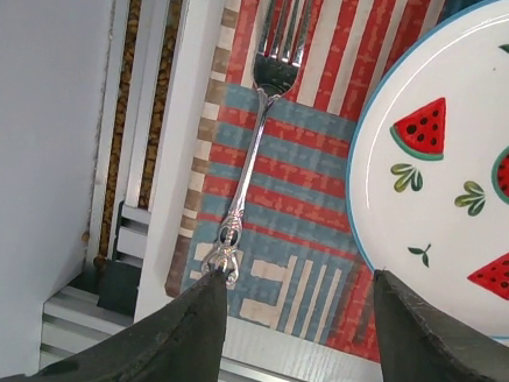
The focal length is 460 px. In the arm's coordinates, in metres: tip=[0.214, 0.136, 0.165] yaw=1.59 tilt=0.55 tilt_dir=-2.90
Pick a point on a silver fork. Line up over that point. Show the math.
Silver fork: pixel (276, 65)
Going straight down, the gripper lands at: (332, 176)
Offset right in the image ≈ -0.033 m
Offset up in the image ≈ 0.067 m
Image right, in the arm's axes = (cos(yaw), sin(yaw)) = (cos(1.59), sin(1.59)) = (-0.019, 1.000)
Image up, in the arm's axes = (-sin(yaw), cos(yaw)) = (-1.000, -0.019)
Move = offset right · image right + offset up · image up = -0.033 · (-0.019, 1.000) + 0.067 · (-1.000, -0.019) = (-0.066, -0.034) m
Target = tip + move = (0.214, 0.136) + (-0.066, -0.034) = (0.148, 0.102) m
Length of the move = √((-0.066)² + (-0.034)²) = 0.074 m
Lined up before moving (within 0.02 m)? 0.074 ≥ 0.02, so no
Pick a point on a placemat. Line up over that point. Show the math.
Placemat: pixel (303, 287)
Going straight down, the gripper lands at: (332, 176)
Offset right in the image ≈ -0.019 m
Offset up in the image ≈ -0.079 m
Image right, in the arm's axes = (cos(yaw), sin(yaw)) = (cos(1.59), sin(1.59)) = (-0.019, 1.000)
Image up, in the arm's axes = (-sin(yaw), cos(yaw)) = (-1.000, -0.019)
Move = offset right · image right + offset up · image up = -0.019 · (-0.019, 1.000) + (-0.079) · (-1.000, -0.019) = (0.079, -0.017) m
Target = tip + move = (0.214, 0.136) + (0.079, -0.017) = (0.293, 0.119) m
Length of the move = √(0.079² + (-0.017)²) = 0.081 m
Lined up before moving (within 0.02 m)? 0.081 ≥ 0.02, so no
